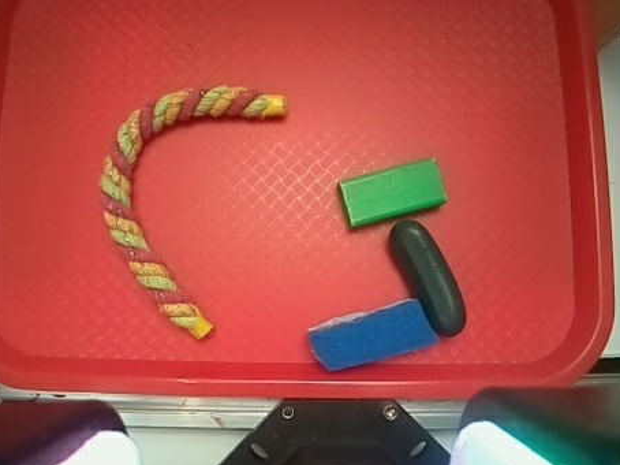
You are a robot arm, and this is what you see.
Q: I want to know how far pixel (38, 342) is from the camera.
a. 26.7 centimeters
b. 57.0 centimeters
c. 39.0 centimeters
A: a. 26.7 centimeters
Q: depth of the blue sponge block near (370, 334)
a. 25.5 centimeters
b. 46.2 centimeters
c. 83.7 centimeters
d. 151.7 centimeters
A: a. 25.5 centimeters
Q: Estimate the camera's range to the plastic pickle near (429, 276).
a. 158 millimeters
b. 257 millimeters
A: b. 257 millimeters
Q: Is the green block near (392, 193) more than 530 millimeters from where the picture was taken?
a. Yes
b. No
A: b. No
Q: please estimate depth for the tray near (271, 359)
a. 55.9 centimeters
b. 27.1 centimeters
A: b. 27.1 centimeters
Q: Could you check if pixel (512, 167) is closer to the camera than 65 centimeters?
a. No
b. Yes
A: b. Yes
